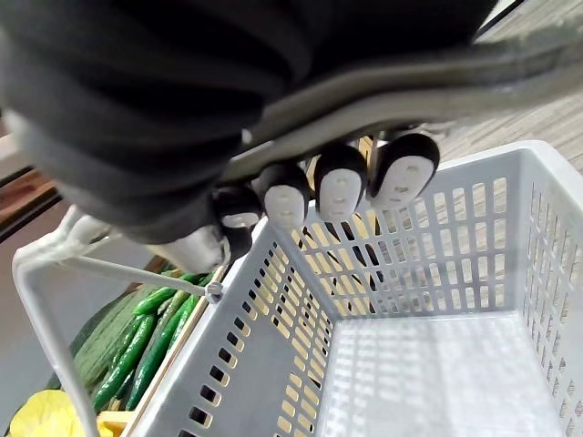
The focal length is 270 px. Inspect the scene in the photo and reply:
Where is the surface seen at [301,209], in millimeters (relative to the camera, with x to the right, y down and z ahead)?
(6, -7, 93)

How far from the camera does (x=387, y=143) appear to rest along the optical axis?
82mm

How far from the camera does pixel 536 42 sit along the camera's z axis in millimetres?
58

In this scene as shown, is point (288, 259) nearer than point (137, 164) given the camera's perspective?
No

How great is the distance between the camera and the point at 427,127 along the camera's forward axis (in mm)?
77

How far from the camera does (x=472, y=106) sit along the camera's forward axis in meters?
0.07

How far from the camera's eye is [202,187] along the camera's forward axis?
0.223ft

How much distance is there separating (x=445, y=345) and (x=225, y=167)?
0.35 m

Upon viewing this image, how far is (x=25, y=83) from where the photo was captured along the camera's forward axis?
0.140 ft

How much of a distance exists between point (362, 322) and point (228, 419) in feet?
0.70

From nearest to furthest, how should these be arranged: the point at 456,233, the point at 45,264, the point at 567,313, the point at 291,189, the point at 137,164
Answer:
the point at 137,164 → the point at 291,189 → the point at 45,264 → the point at 567,313 → the point at 456,233

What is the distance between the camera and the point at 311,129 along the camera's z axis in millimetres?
76

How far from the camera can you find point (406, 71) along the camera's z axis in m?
0.06

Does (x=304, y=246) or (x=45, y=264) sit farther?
(x=304, y=246)

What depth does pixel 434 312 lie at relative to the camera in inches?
13.19

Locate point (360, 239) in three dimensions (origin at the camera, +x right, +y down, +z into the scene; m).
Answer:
(0.083, 0.012, 0.298)

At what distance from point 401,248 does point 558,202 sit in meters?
0.15

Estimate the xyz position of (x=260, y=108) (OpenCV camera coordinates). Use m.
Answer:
(-0.005, -0.026, 0.059)

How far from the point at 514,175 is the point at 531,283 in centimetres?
10.2

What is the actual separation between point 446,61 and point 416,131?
21 mm

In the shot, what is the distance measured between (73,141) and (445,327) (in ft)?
1.26

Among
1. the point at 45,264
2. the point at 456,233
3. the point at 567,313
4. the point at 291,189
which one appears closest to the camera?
the point at 291,189

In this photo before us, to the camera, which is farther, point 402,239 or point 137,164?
point 402,239
